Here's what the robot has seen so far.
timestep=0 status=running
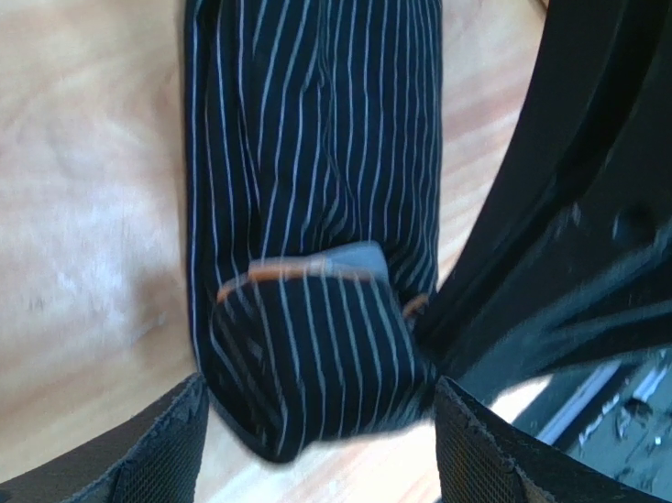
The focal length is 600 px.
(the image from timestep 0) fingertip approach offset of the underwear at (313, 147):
7.2 cm.
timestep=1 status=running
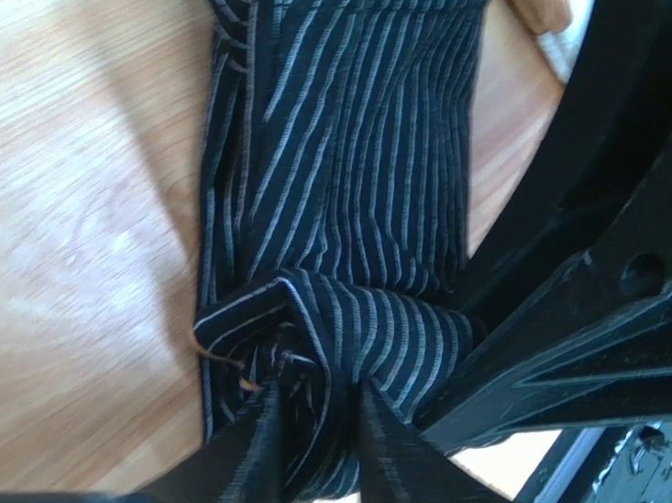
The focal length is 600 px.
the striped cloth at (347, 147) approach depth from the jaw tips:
6.1 cm.
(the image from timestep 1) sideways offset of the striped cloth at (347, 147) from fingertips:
Right by 0.7 cm.
